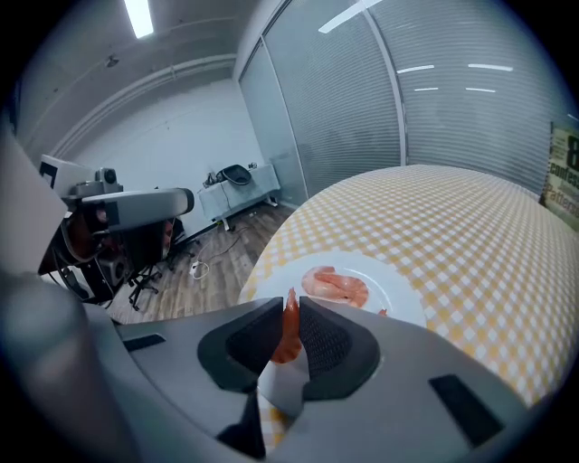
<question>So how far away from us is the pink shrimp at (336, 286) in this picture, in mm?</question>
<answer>123mm.</answer>
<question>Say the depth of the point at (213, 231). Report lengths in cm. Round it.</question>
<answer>226cm.</answer>
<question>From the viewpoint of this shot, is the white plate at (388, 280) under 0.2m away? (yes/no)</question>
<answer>Yes.</answer>
